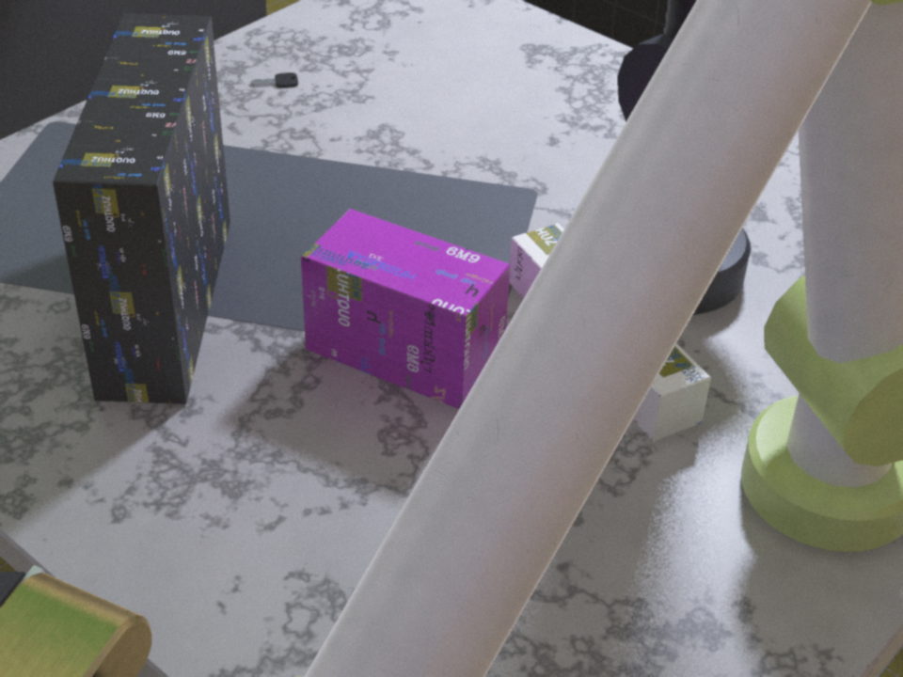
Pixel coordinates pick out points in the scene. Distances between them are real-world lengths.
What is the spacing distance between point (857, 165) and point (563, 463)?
22.5cm

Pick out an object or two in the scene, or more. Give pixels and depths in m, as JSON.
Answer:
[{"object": "box", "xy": [146, 208], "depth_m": 0.793}]

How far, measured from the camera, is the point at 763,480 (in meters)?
0.818

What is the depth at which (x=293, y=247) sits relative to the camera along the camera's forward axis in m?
1.022

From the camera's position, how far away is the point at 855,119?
63.0 cm

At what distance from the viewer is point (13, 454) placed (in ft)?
2.815

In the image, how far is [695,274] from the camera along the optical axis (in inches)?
21.35

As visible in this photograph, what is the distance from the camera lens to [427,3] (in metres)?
1.311

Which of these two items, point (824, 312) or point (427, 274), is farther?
point (427, 274)

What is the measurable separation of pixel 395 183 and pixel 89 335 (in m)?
0.313

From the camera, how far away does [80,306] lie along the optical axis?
84.2 cm

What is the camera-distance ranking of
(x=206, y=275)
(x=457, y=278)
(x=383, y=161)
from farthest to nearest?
(x=383, y=161)
(x=206, y=275)
(x=457, y=278)

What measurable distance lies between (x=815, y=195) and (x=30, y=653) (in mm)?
418

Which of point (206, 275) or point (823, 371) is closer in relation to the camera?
point (823, 371)

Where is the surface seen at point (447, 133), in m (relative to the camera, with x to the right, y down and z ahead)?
(-0.003, -0.167, 1.143)

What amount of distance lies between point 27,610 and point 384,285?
32.5 centimetres

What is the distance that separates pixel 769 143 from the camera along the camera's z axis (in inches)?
21.44

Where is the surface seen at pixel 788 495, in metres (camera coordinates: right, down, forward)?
(0.194, 0.091, 0.806)
